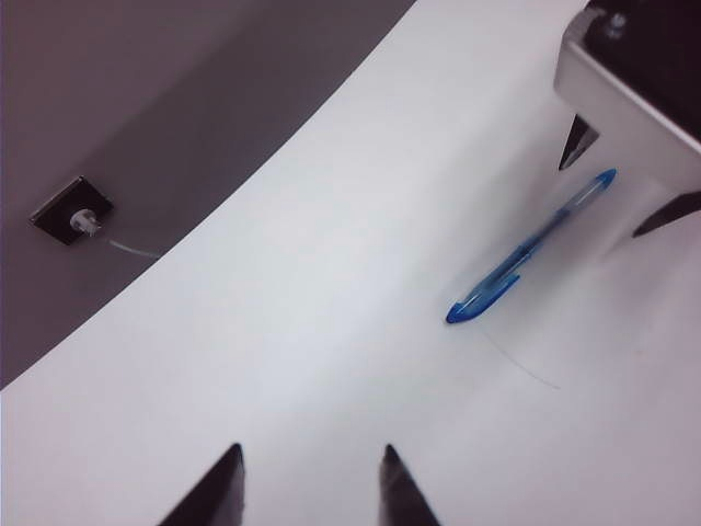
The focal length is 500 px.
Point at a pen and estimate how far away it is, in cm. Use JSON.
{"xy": [533, 247], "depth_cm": 31.8}
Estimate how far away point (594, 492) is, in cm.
26.6
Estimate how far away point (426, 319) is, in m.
0.306
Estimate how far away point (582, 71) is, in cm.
16.6
